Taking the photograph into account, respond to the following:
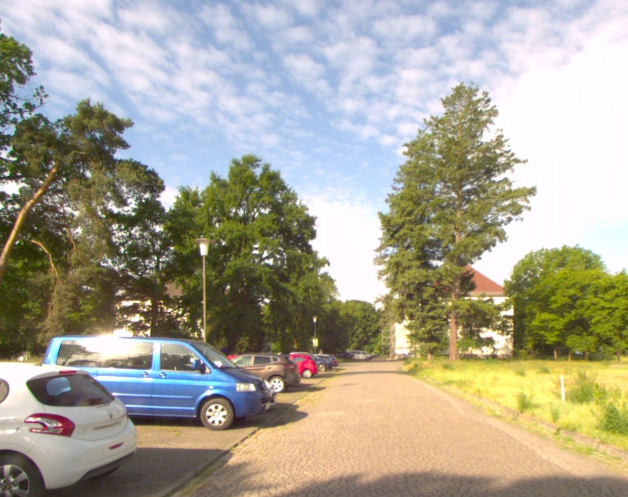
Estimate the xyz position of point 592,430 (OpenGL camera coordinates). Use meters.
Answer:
(5.31, -3.36, -7.96)

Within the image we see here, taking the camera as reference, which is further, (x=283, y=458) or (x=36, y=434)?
(x=283, y=458)

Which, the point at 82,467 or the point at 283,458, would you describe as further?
the point at 283,458

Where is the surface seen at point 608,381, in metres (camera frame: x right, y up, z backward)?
(14.71, -6.38, -21.25)

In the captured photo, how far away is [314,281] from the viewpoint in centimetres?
6034

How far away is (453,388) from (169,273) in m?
41.2

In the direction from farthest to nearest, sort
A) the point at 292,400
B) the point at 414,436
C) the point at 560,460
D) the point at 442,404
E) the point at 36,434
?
the point at 292,400, the point at 442,404, the point at 414,436, the point at 560,460, the point at 36,434

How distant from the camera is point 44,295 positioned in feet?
119

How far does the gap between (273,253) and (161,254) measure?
57.8 feet

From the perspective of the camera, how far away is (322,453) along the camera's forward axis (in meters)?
7.20

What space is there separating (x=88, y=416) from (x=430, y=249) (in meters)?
47.0

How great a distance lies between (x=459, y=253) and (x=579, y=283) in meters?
16.9

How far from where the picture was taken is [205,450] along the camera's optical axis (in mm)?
7993

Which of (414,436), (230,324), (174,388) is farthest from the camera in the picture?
(230,324)

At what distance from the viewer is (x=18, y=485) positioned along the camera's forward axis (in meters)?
4.33

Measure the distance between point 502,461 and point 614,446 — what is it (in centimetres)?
195

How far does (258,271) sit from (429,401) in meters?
43.7

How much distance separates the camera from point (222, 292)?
58550mm

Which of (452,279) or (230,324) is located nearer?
(452,279)

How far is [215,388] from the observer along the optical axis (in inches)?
375

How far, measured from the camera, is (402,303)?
166ft

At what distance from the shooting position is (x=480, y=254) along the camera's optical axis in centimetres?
4926

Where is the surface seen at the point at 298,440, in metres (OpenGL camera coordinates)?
(-0.31, -3.63, -8.48)
